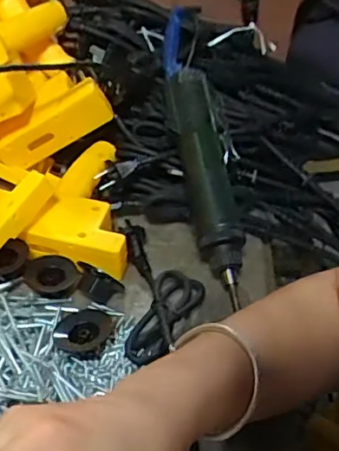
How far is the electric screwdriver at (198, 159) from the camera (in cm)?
55.1
